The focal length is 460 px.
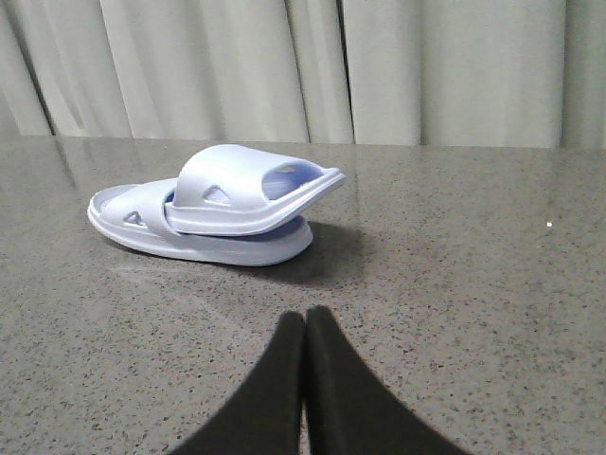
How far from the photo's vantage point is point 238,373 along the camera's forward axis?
0.290 meters

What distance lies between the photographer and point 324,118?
2.284 ft

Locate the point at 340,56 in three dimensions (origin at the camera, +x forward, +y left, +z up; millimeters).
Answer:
(644, -47, 223)

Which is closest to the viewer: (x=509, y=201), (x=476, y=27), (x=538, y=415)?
(x=538, y=415)

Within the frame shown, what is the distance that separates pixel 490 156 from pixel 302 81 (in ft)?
0.948

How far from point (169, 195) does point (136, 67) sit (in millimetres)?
460

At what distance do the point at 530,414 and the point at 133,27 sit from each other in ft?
2.492

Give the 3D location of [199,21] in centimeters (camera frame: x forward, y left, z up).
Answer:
(73.4, 16.9, 30.8)

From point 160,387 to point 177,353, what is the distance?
0.030 metres

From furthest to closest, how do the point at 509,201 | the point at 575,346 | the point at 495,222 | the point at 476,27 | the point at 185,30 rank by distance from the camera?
the point at 185,30, the point at 476,27, the point at 509,201, the point at 495,222, the point at 575,346

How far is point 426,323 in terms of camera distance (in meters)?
0.309

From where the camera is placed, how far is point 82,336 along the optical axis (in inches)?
13.58

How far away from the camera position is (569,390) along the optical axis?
248 millimetres

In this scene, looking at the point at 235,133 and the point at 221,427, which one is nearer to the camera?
the point at 221,427

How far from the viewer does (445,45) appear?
590 millimetres

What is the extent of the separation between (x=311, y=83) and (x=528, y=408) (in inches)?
21.26

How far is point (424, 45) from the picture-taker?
0.603 metres

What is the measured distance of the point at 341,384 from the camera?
0.079 meters

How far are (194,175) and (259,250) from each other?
0.080m

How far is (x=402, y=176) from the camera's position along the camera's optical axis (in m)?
0.545

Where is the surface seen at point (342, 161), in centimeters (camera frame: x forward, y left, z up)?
(61.7, -4.7, 7.5)

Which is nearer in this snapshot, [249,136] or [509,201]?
[509,201]
